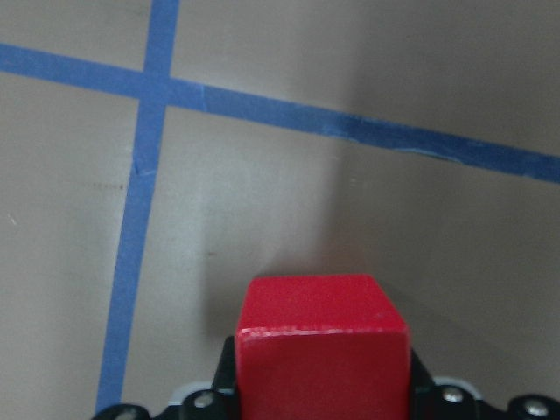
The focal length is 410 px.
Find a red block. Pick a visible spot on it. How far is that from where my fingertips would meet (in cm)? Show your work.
Where the fingertips would meet: at (313, 357), depth ≈ 16.0 cm
Red block: at (324, 340), depth ≈ 11.0 cm
Forward = object depth - fingertip depth = 11.0 - 16.0 = -5.0 cm
Right of the fingertips ≈ -0.1 cm
Down from the fingertips ≈ -2.2 cm
Distance = √(forward² + right² + down²) = √((-5.0)² + (-0.1)² + (-2.2)²) = 5.5 cm
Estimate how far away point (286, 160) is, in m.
0.158
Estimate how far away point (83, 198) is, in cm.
16.1
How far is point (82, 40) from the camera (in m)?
0.152
